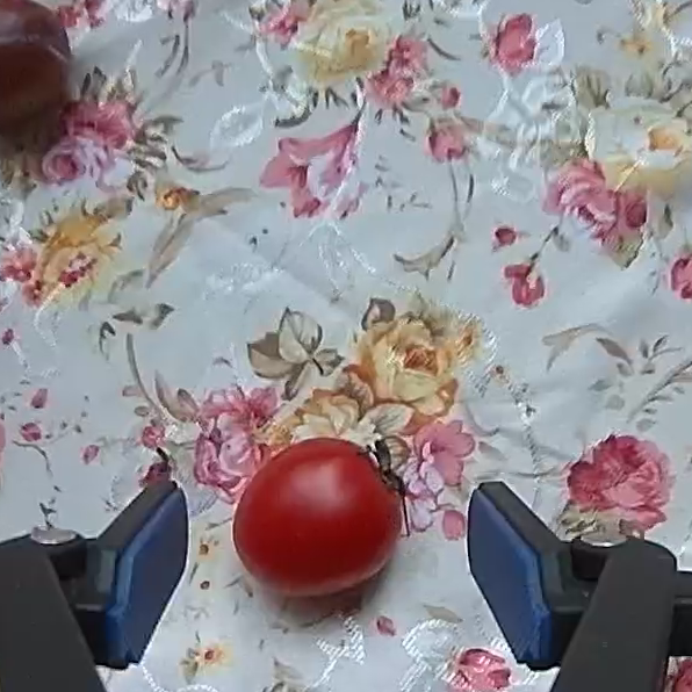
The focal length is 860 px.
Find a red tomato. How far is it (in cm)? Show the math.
Location: (319, 513)
Edge pixels: (252, 574), (382, 467)
Span in pixels = √((382 - 252)² + (574 - 467)²) = 168 px
Actual span ≈ 3.6 cm
Distance = focal length × actual span / span in pixels = 860 × 3.6 / 168 = 18.4 cm
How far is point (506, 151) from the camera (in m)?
0.210
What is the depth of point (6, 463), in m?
0.197
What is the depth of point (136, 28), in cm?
22.0
